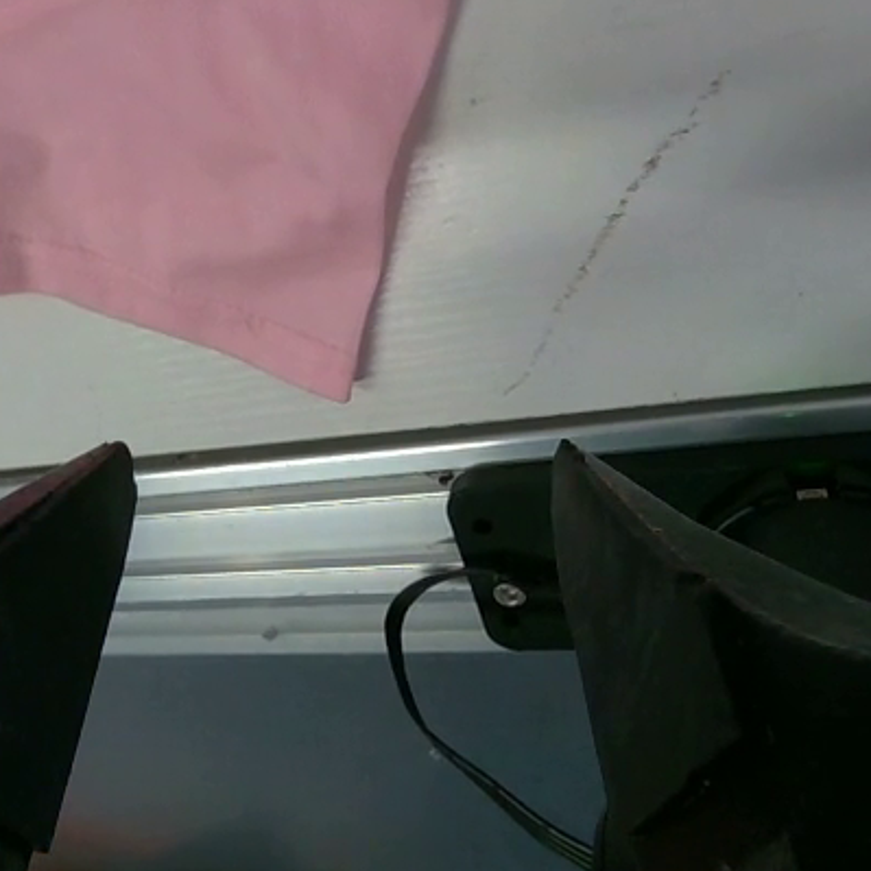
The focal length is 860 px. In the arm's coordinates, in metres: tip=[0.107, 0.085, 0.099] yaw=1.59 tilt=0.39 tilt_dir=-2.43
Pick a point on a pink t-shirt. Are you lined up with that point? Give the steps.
Pink t-shirt: at (121, 73)
Going straight down, the gripper lands at: (444, 241)
Error right in the image ≈ -0.086 m
Error up in the image ≈ 0.039 m
Image right, in the arm's axes = (cos(yaw), sin(yaw)) = (cos(1.59), sin(1.59)) = (-0.019, 1.000)
Image up, in the arm's axes = (-sin(yaw), cos(yaw)) = (-1.000, -0.019)
Move = error right · image right + error up · image up = -0.086 · (-0.019, 1.000) + 0.039 · (-1.000, -0.019) = (-0.037, -0.087) m
Goal = tip + move = (0.107, 0.085) + (-0.037, -0.087) = (0.070, -0.002) m
Length of the move = √((-0.037)² + (-0.087)²) = 0.095 m
Lined up (within 0.02 m)? 0.095 ≥ 0.02, so no
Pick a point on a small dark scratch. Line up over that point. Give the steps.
Small dark scratch: at (684, 132)
Going straight down, the gripper lands at: (444, 241)
Error right in the image ≈ 0.055 m
Error up in the image ≈ 0.034 m
Image right, in the arm's axes = (cos(yaw), sin(yaw)) = (cos(1.59), sin(1.59)) = (-0.019, 1.000)
Image up, in the arm's axes = (-sin(yaw), cos(yaw)) = (-1.000, -0.019)
Move = error right · image right + error up · image up = 0.055 · (-0.019, 1.000) + 0.034 · (-1.000, -0.019) = (-0.035, 0.054) m
Goal = tip + move = (0.107, 0.085) + (-0.035, 0.054) = (0.072, 0.139) m
Length of the move = √((-0.035)² + 0.054²) = 0.064 m
Lined up before moving (within 0.02 m)? 0.064 ≥ 0.02, so no
